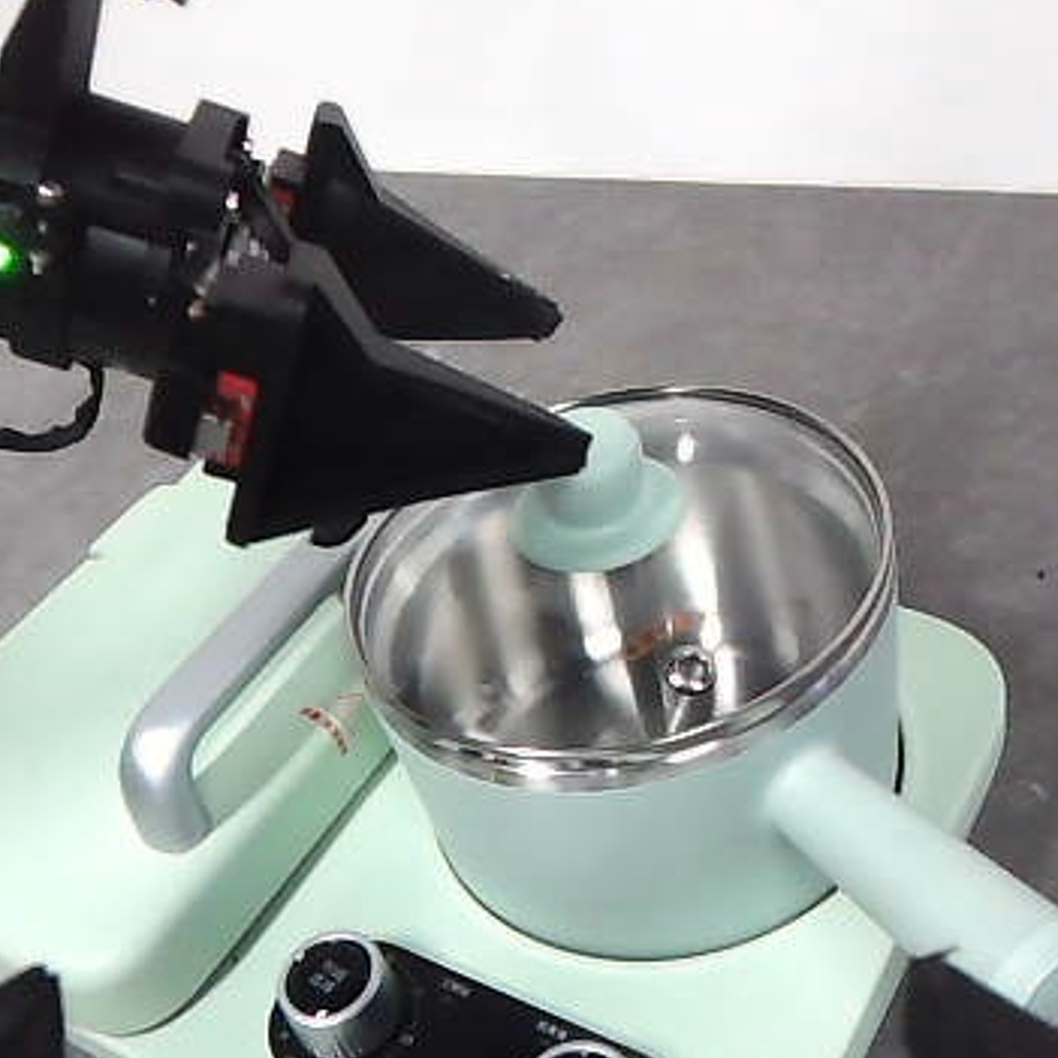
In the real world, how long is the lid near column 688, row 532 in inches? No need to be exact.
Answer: About 6 inches
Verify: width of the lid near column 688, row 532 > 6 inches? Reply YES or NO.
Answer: NO
